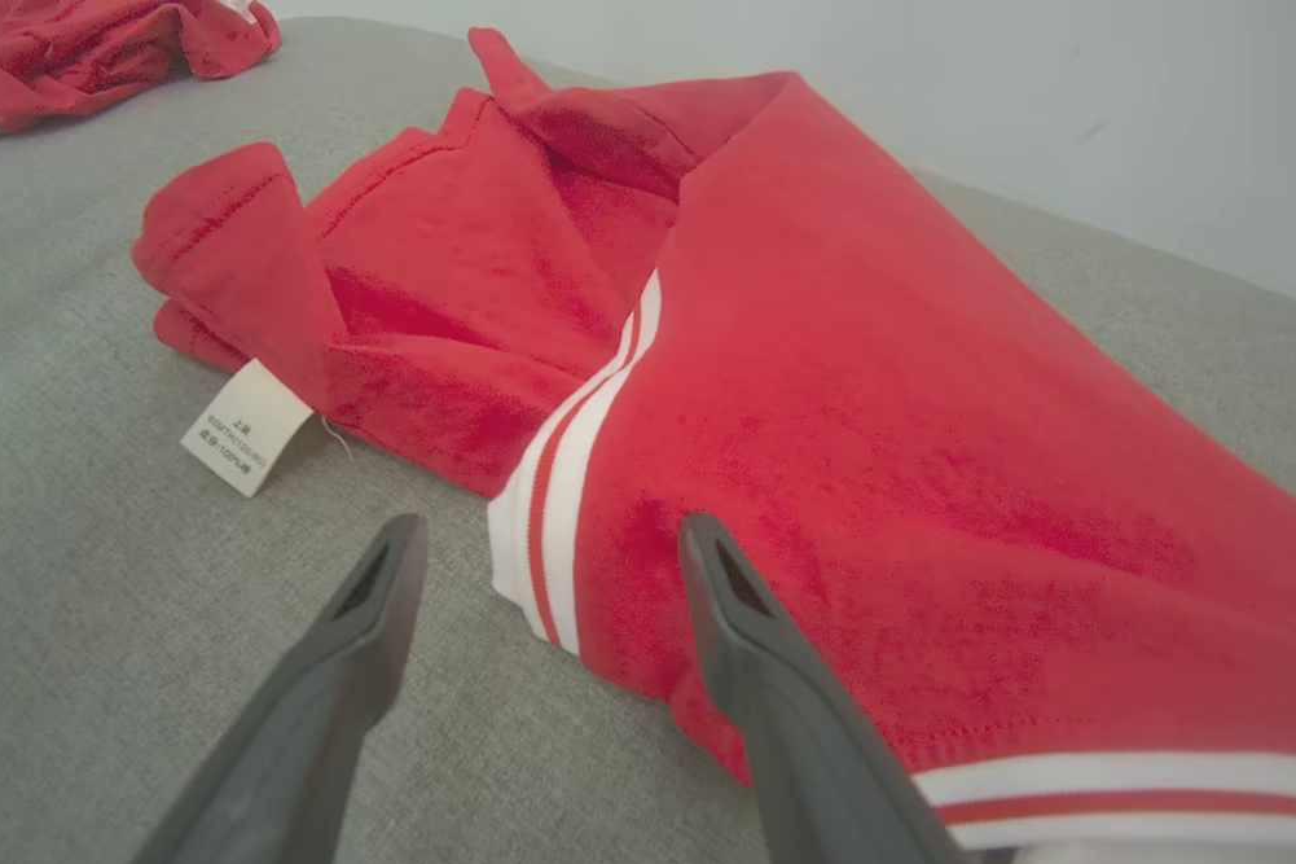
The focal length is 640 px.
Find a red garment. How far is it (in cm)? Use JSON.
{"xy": [57, 56], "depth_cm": 33.9}
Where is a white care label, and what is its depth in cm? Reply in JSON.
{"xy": [241, 432], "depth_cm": 18.3}
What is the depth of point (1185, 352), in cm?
22.0
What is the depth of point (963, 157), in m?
0.449
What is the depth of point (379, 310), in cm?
21.7
